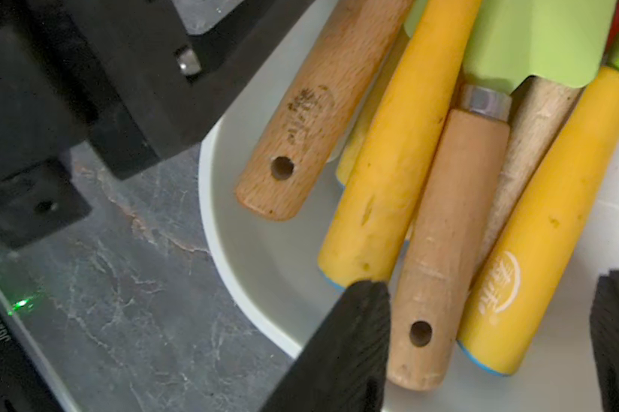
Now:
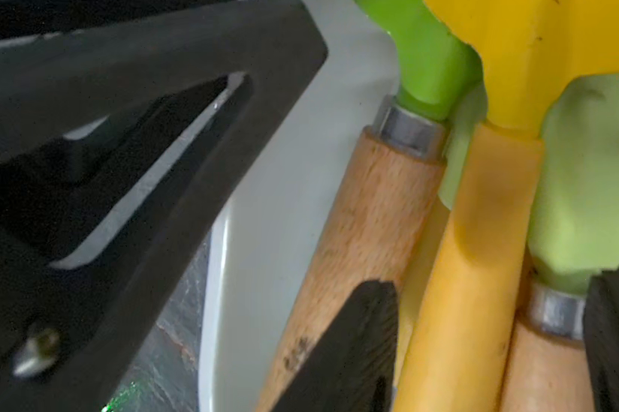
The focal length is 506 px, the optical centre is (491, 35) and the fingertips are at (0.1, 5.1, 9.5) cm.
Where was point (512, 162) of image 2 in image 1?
out of view
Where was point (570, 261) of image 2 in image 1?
[490, 72]
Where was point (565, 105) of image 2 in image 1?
out of view
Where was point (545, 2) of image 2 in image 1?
out of view
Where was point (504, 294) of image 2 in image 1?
[447, 81]
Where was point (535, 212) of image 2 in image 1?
[472, 35]
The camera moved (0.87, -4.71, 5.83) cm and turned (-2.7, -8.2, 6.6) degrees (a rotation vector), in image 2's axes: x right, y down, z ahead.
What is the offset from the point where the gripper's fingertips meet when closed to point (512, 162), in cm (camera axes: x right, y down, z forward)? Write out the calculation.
Match in image 1: out of view, so can't triangulate
Depth ≈ 11.2 cm
Right of the camera ≈ 0.5 cm
Down from the camera ≈ 2.6 cm
From the fingertips = (right, down, depth) − fingertips = (0.5, 2.6, 11.2) − (0.1, 5.1, 9.5) = (0.4, -2.5, 1.7) cm
Between the fingers? no
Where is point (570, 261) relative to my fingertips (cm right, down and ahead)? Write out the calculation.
Match in image 1: (490, 72)
Lens distortion: small
Corrected for the turn = (490, 72) rotated by (2.7, 8.2, -6.6) degrees = (566, 44)
Shift in y = 44 − 261 = -217 px
Pixels from centre = 44 − 35 = 9 px
Depth = (focal length × move down − pixels from centre × move ahead) ÷ shift = (506 × (-4.71) − 9 × 5.83) ÷ (-217) = (-2383.26 − 52.47) ÷ (-217) = -2435.73 ÷ (-217) = 11.2 cm
Right of the camera ≈ 1.7 cm
Down from the camera ≈ 4.7 cm
From the fingertips = (right, down, depth) − fingertips = (1.7, 4.7, 11.2) − (0.1, 5.1, 9.5) = (1.6, -0.4, 1.7) cm
Between the fingers? no
